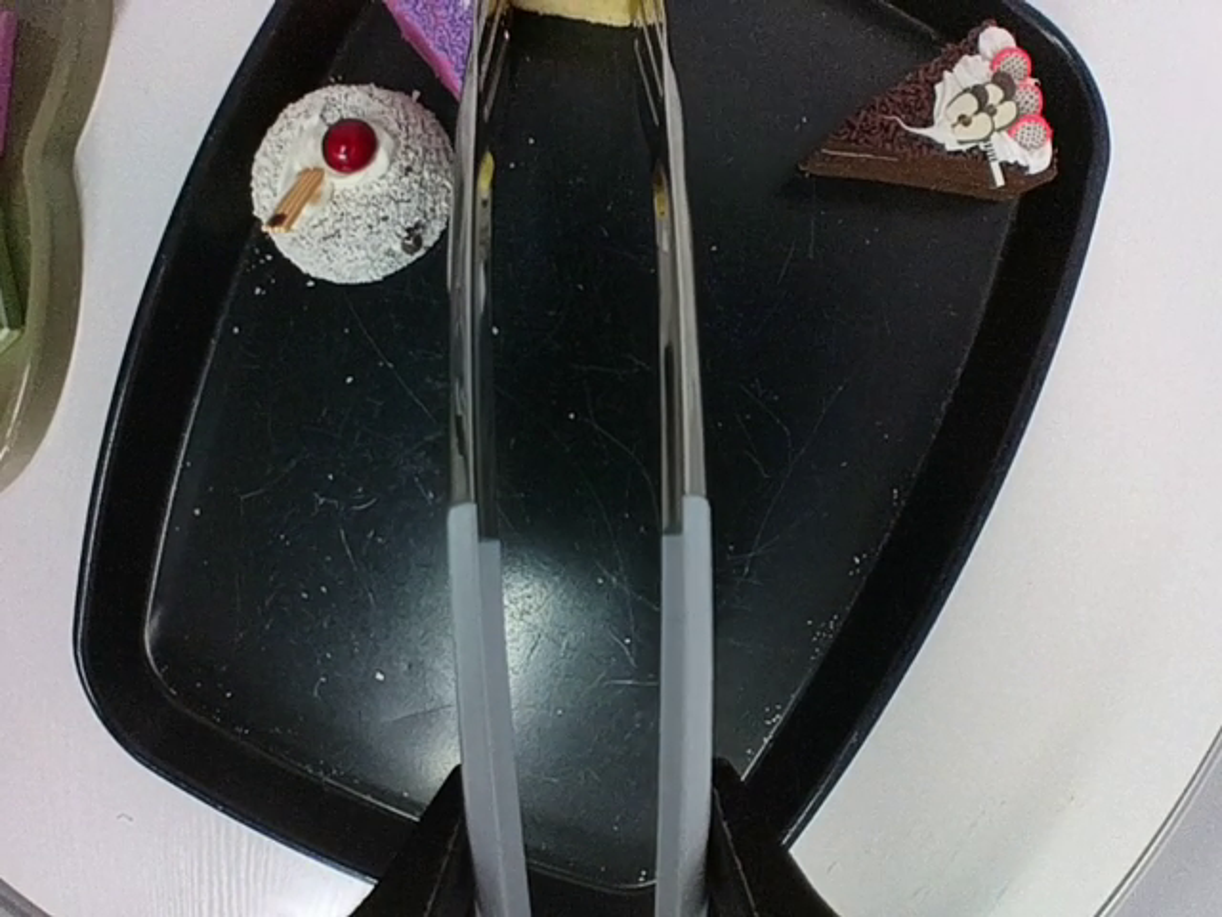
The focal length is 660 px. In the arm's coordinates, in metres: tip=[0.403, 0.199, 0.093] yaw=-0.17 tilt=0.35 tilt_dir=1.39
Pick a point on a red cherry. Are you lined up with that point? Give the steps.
Red cherry: at (350, 144)
Spot straight below the gripper: (592, 603)
Offset right in the picture: about -0.053 m
Offset up in the picture: about 0.120 m
Picture right, in the arm's axes = (cos(yaw), sin(yaw)) = (cos(-0.17), sin(-0.17)) = (0.986, -0.169)
Picture up, in the arm's axes = (-sin(yaw), cos(yaw)) = (0.169, 0.986)
Move = offset right * picture right + offset up * picture up = -0.053 * (0.986, -0.169) + 0.120 * (0.169, 0.986) = (-0.032, 0.127) m
New position = tip + move = (0.403, 0.199) + (-0.032, 0.127) = (0.371, 0.326) m
Length of the move = sqrt((-0.032)^2 + 0.127^2) = 0.131 m
Lined up (within 0.02 m)? 0.131 >= 0.02, so no
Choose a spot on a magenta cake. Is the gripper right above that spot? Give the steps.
Magenta cake: at (434, 27)
Spot straight below the gripper: (592, 603)
Offset right in the picture: about -0.038 m
Offset up in the picture: about 0.154 m
Picture right, in the arm's axes = (cos(yaw), sin(yaw)) = (cos(-0.17), sin(-0.17)) = (0.986, -0.169)
Picture up, in the arm's axes = (-sin(yaw), cos(yaw)) = (0.169, 0.986)
Move = offset right * picture right + offset up * picture up = -0.038 * (0.986, -0.169) + 0.154 * (0.169, 0.986) = (-0.011, 0.158) m
New position = tip + move = (0.403, 0.199) + (-0.011, 0.158) = (0.392, 0.357) m
Length of the move = sqrt((-0.011)^2 + 0.158^2) = 0.158 m
Lined up (within 0.02 m)? 0.158 >= 0.02, so no
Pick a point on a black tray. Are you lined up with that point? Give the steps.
Black tray: at (264, 635)
Spot straight below the gripper: (592, 603)
Offset right in the picture: about -0.106 m
Offset up in the picture: about -0.013 m
Picture right, in the arm's axes = (cos(yaw), sin(yaw)) = (cos(-0.17), sin(-0.17)) = (0.986, -0.169)
Picture up, in the arm's axes = (-sin(yaw), cos(yaw)) = (0.169, 0.986)
Move = offset right * picture right + offset up * picture up = -0.106 * (0.986, -0.169) + (-0.013) * (0.169, 0.986) = (-0.107, 0.005) m
New position = tip + move = (0.403, 0.199) + (-0.107, 0.005) = (0.296, 0.204) m
Length of the move = sqrt((-0.107)^2 + 0.005^2) = 0.107 m
Lined up (within 0.02 m)? 0.107 >= 0.02, so no
